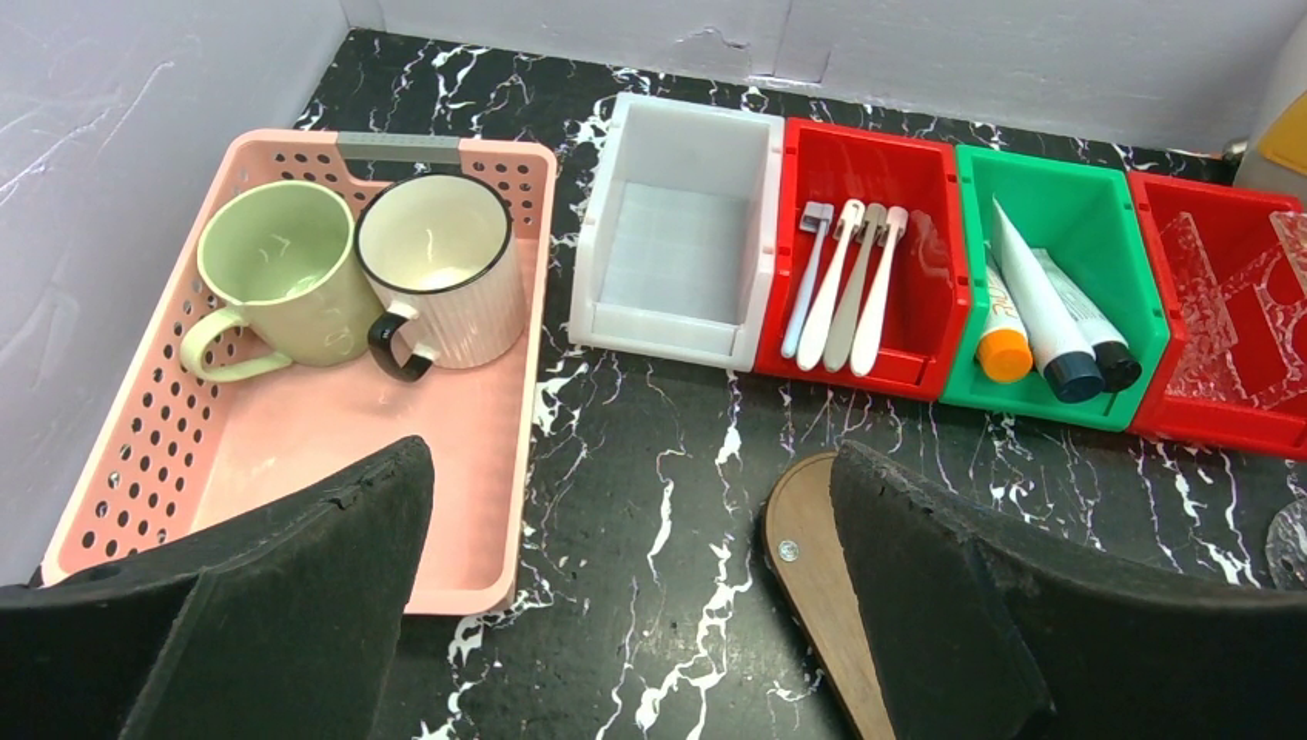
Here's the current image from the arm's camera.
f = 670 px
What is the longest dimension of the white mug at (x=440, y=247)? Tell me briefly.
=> I'd put the white mug at (x=440, y=247) at 4.7 in.
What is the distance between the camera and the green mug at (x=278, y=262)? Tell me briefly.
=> 16.4 in.
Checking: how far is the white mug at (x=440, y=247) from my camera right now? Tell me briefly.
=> 16.2 in, roughly.
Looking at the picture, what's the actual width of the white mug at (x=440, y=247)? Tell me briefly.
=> The white mug at (x=440, y=247): about 3.2 in.
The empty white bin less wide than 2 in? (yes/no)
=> no
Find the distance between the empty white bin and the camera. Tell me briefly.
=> Close to 19.7 in.
